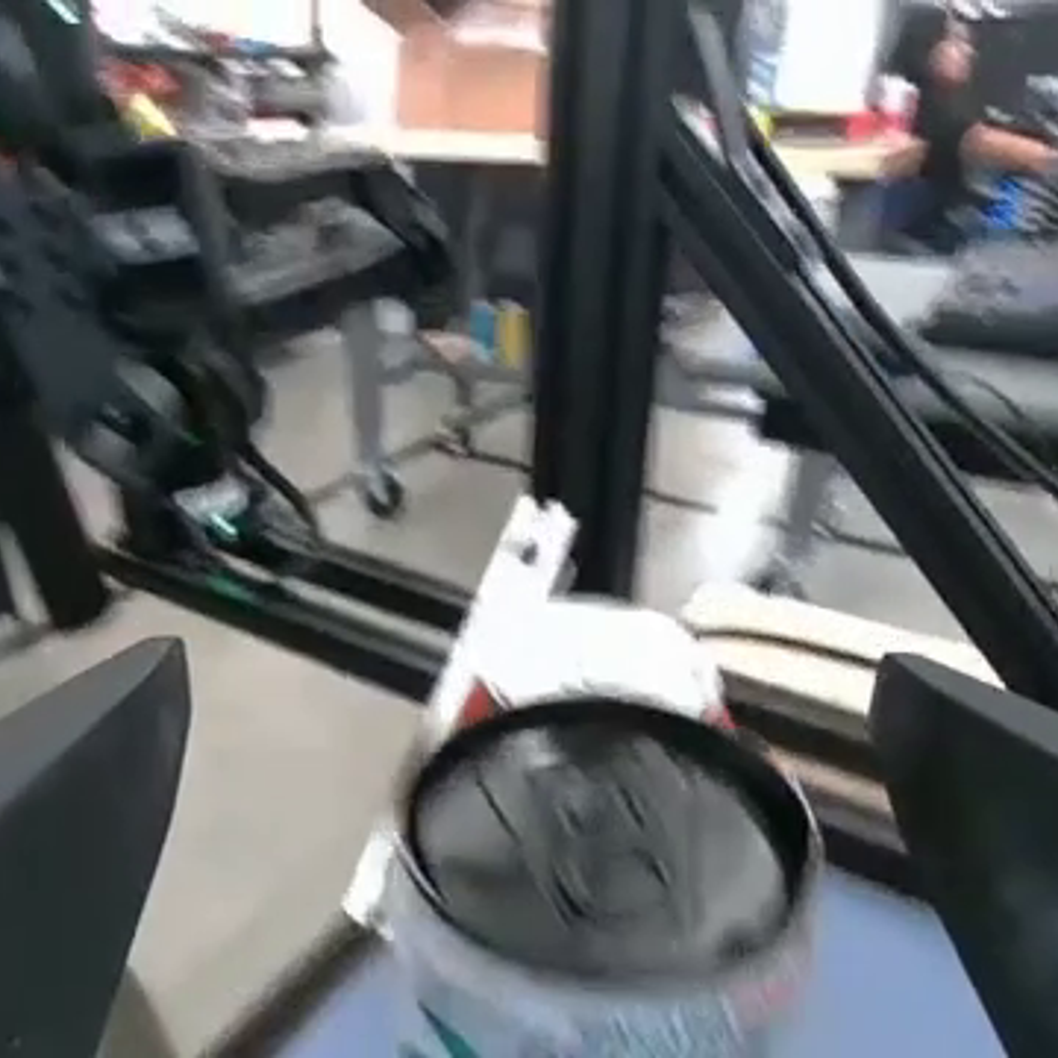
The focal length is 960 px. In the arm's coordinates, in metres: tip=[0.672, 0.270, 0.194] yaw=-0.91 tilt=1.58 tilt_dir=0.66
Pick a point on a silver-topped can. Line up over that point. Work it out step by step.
Silver-topped can: at (603, 847)
Where the gripper would land: (535, 870)
Error right in the picture ~ 0.009 m
Error up in the picture ~ 0.005 m
Picture right, in the arm's axes = (cos(yaw), sin(yaw)) = (cos(-0.91), sin(-0.91)) = (0.614, -0.790)
Picture up, in the arm's axes = (-sin(yaw), cos(yaw)) = (0.790, 0.614)
Move = error right * picture right + error up * picture up = 0.009 * (0.614, -0.790) + 0.005 * (0.790, 0.614) = (0.009, -0.004) m
Goal = tip + move = (0.672, 0.270) + (0.009, -0.004) = (0.681, 0.266) m
Distance to move = sqrt(0.009**2 + (-0.004)**2) = 0.010 m
Lined up before the move (within 0.02 m)? 0.010 < 0.02, so yes
